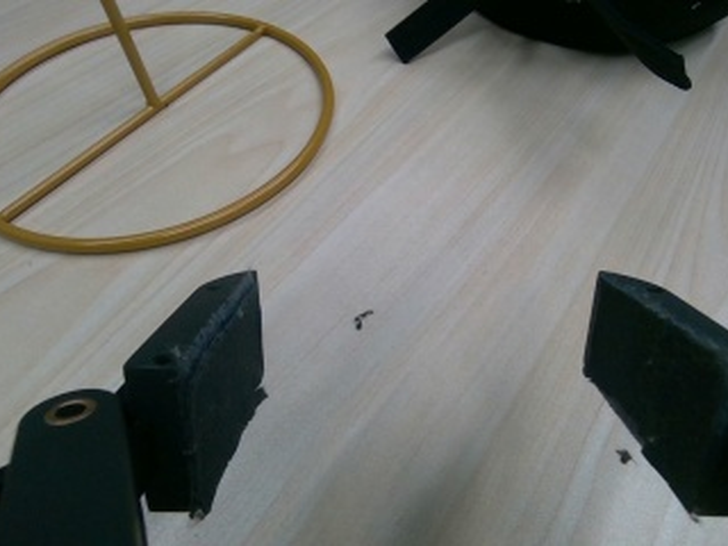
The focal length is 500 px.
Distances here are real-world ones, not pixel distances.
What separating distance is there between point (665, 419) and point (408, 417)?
0.076m

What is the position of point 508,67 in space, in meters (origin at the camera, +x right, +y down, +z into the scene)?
(0.070, -0.100, 0.237)

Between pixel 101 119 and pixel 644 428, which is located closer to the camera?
pixel 644 428

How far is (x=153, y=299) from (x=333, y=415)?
0.073m

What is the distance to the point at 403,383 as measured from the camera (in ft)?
0.480

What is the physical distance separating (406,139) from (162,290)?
11.3 cm

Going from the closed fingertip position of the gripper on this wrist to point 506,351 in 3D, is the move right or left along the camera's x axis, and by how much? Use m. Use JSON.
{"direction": "right", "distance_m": 0.030}

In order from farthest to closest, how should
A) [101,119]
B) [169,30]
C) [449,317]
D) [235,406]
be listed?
[169,30], [101,119], [449,317], [235,406]

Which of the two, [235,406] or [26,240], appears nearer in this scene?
[235,406]

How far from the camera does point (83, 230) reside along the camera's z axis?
185 millimetres

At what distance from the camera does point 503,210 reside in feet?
0.605

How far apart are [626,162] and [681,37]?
102 mm

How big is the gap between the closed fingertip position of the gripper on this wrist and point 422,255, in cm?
6.2

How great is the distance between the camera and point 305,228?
0.597 feet

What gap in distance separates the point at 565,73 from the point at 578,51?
0.075 feet

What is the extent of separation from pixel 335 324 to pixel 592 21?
199mm

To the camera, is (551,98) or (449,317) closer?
(449,317)

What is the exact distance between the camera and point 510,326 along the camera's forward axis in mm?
156

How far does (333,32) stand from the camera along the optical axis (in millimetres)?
258

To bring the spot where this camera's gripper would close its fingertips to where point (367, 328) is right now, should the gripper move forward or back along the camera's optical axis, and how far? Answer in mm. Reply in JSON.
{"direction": "forward", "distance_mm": 44}

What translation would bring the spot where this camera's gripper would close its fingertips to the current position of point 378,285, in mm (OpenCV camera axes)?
(-9, -3, 54)

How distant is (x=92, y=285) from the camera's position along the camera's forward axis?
17.0cm

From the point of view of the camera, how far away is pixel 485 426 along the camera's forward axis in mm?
138

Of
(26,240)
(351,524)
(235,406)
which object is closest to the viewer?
(235,406)

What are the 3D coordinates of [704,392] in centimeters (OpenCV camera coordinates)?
(4.8, 1.7, 6.7)

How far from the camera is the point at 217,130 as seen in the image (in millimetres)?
215

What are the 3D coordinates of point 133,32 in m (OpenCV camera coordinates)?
(-0.121, -0.126, 0.263)
